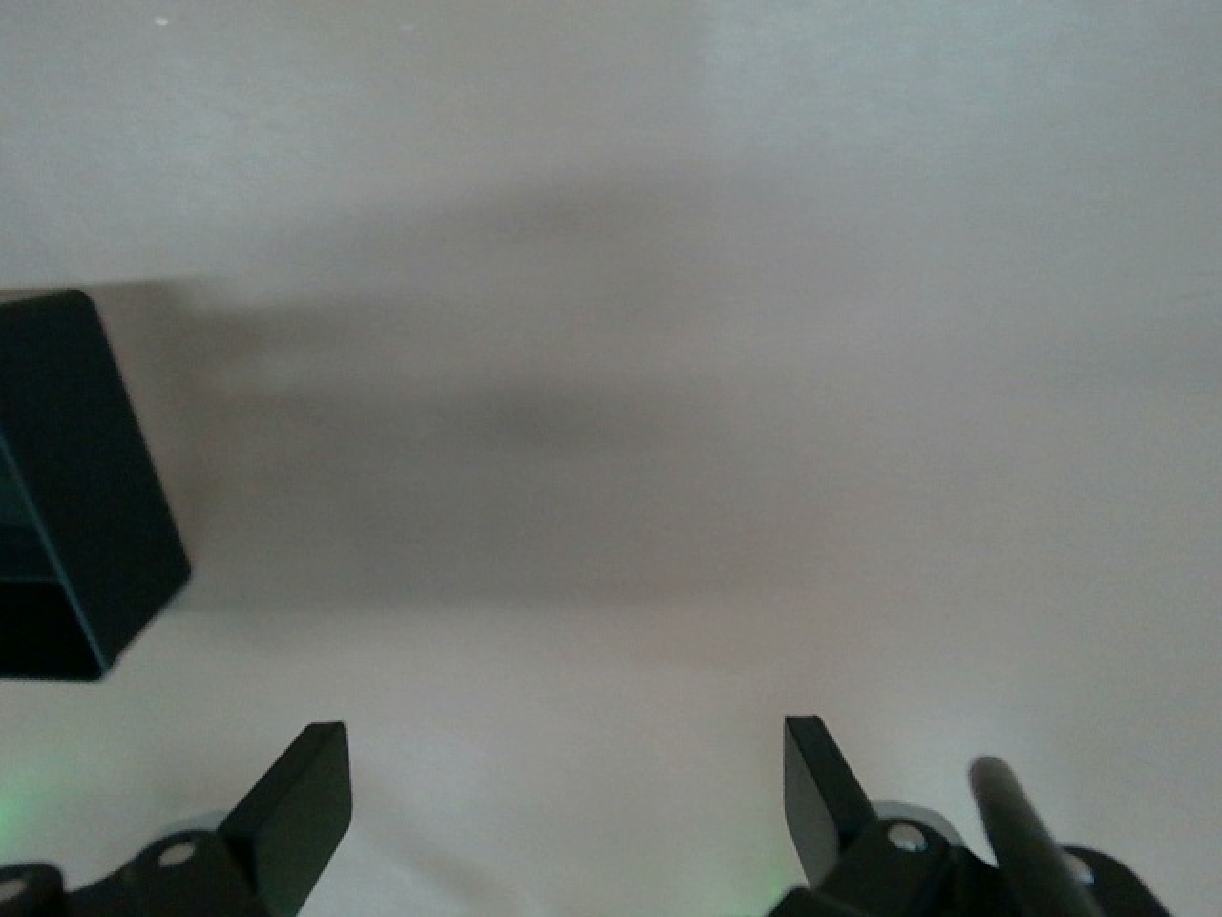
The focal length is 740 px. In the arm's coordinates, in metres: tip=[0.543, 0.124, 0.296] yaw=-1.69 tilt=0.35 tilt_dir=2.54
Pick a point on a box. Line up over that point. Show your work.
Box: at (67, 499)
Where the gripper would land: (676, 353)
Error right in the image: about -0.352 m
Error up in the image: about -0.076 m
Image right, in the arm's axes = (cos(yaw), sin(yaw)) = (cos(-1.69), sin(-1.69)) = (-0.119, -0.993)
Image up, in the arm's axes = (-sin(yaw), cos(yaw)) = (0.993, -0.119)
Move = error right * image right + error up * image up = -0.352 * (-0.119, -0.993) + (-0.076) * (0.993, -0.119) = (-0.034, 0.359) m
New position = tip + move = (0.543, 0.124) + (-0.034, 0.359) = (0.509, 0.483) m
Length of the move = sqrt((-0.034)^2 + 0.359^2) = 0.361 m
Lined up before the move (within 0.02 m)? 0.361 >= 0.02, so no
